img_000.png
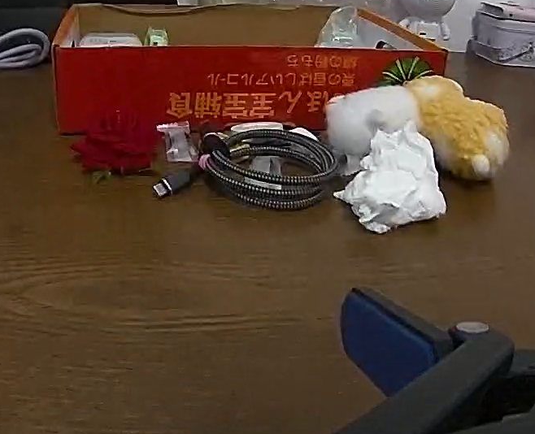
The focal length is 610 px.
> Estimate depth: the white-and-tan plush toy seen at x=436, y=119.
Approximately 41.9 cm.
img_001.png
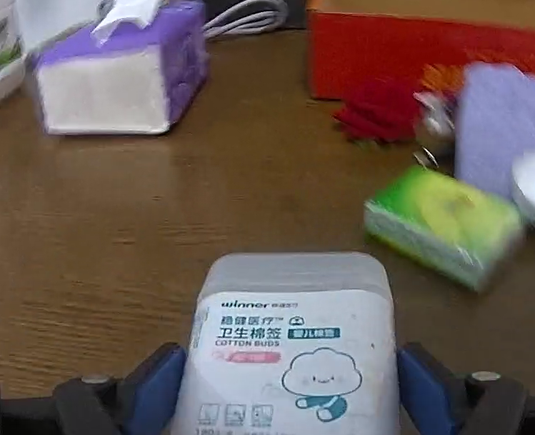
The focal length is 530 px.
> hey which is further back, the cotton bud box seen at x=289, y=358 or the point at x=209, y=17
The point at x=209, y=17.
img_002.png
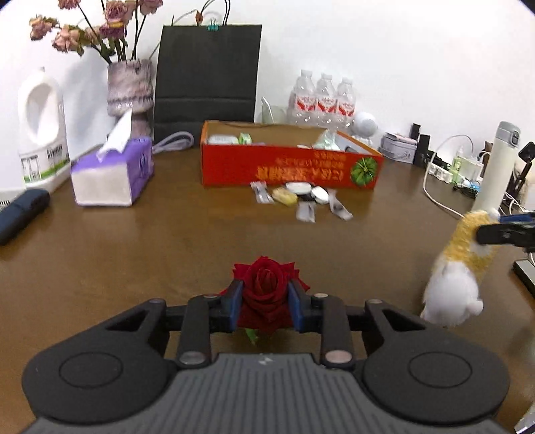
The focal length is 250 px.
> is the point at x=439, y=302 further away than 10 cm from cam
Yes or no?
Yes.
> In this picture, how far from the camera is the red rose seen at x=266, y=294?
Approximately 13.4 cm.
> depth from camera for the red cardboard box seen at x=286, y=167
Approximately 39.4 cm.
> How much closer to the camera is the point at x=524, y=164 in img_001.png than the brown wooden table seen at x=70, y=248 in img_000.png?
4.7 cm.
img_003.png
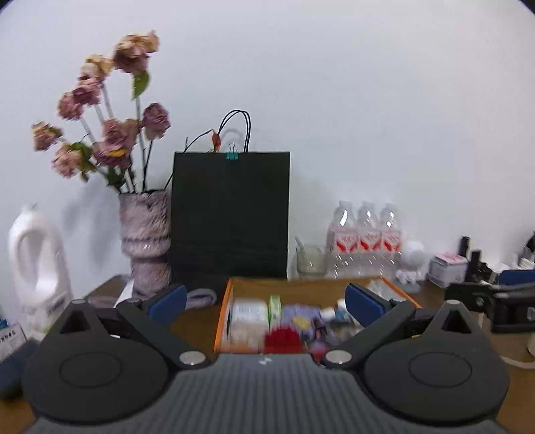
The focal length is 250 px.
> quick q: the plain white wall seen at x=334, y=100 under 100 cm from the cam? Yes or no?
Yes.
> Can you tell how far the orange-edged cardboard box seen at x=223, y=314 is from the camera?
Approximately 35.0 cm.
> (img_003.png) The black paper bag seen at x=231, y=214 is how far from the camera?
Approximately 50.5 cm.
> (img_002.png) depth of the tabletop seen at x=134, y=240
Approximately 25.4 cm.
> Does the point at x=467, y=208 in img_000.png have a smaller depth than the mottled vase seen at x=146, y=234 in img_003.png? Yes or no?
Yes.
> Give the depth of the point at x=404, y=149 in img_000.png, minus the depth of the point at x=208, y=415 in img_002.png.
34.2 cm.
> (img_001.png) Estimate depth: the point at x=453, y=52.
Approximately 36.9 cm.
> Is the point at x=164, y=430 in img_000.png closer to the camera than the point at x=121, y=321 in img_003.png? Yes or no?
No.
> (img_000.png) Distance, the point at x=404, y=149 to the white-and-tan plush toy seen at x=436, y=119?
Approximately 5.6 cm.
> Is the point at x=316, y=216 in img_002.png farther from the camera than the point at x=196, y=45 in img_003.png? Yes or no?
No.
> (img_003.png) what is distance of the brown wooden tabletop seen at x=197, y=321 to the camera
Approximately 44.0 cm.
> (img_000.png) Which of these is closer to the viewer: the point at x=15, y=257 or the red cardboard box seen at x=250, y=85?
The point at x=15, y=257.
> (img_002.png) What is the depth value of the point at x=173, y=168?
Approximately 44.4 cm.
